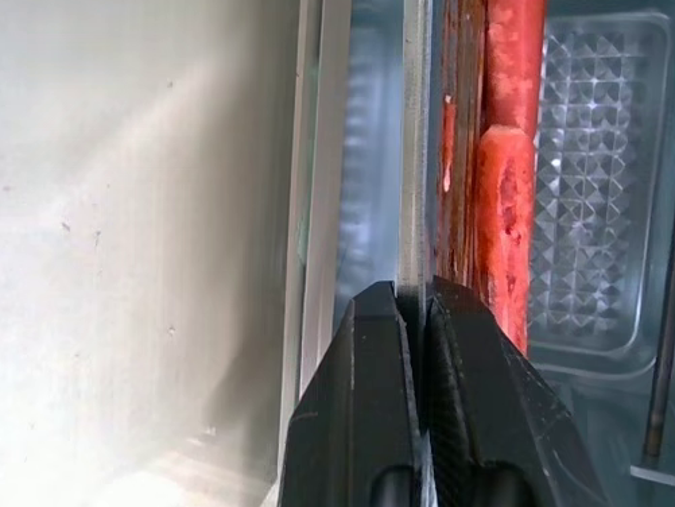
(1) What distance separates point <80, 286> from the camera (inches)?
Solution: around 6.3in
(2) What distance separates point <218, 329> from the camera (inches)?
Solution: around 8.7in
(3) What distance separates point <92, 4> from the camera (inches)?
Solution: around 6.1in
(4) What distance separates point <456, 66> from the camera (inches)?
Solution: around 3.8in
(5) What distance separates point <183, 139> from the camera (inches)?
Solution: around 7.7in
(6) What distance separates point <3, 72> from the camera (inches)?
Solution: around 5.3in
